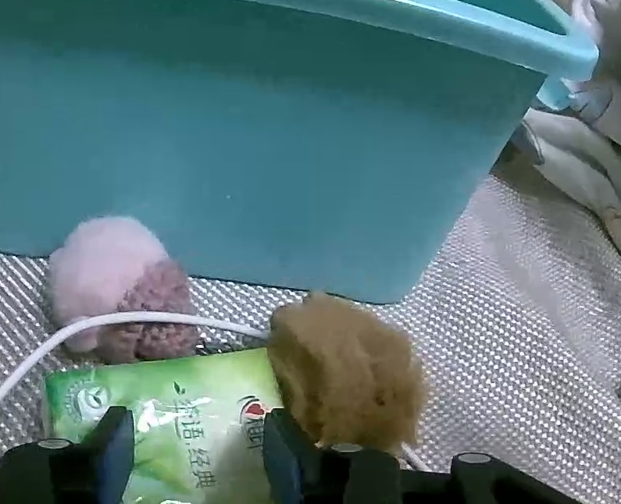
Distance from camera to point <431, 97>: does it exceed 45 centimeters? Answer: No
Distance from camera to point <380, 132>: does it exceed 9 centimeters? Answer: Yes
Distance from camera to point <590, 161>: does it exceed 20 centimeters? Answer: Yes
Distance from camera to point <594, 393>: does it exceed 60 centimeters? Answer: No
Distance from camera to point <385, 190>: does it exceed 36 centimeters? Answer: No
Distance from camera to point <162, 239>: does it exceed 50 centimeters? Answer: No
